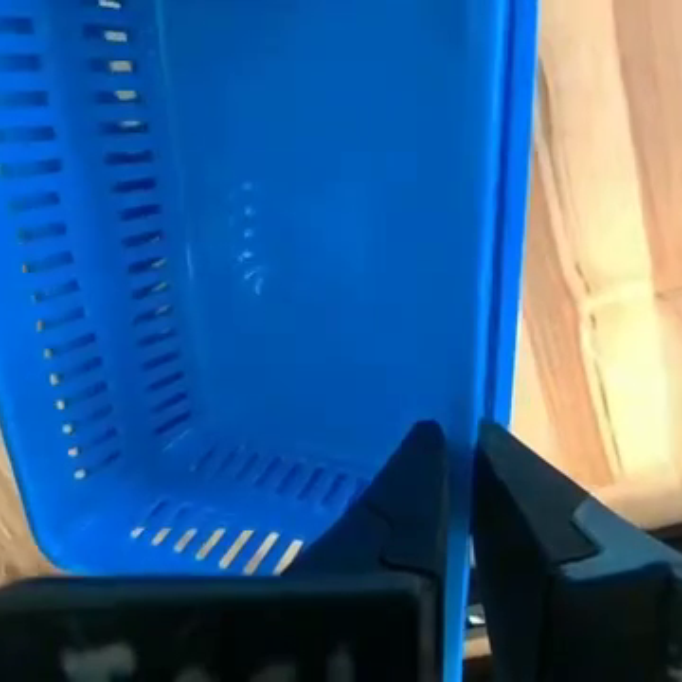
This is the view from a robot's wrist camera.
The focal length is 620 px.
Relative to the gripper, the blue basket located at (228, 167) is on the left.
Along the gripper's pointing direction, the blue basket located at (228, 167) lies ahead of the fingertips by 8 centimetres.
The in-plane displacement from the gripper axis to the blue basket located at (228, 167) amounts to 6 centimetres to the left and 4 centimetres up.
